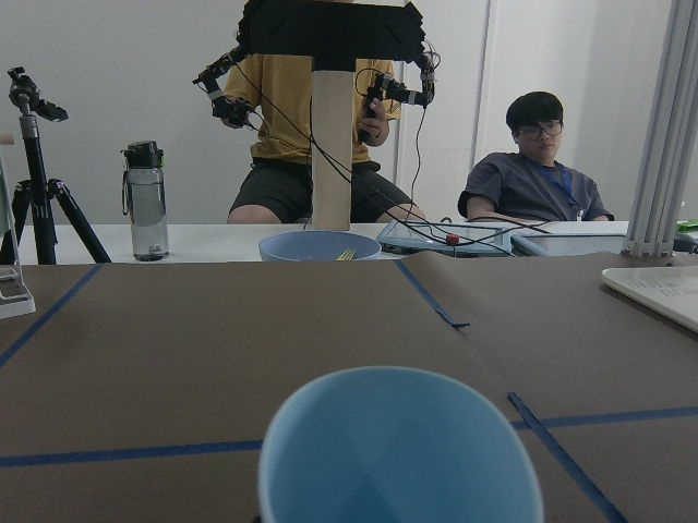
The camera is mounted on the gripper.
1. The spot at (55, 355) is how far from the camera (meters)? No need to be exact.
approximately 0.43 m
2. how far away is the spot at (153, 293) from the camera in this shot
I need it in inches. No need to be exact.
approximately 23 in
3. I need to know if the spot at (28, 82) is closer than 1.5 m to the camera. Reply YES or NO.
YES
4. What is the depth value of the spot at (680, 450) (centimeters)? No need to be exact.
approximately 33 cm
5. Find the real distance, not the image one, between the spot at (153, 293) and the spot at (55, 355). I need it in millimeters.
approximately 154 mm
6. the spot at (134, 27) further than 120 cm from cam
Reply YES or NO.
YES
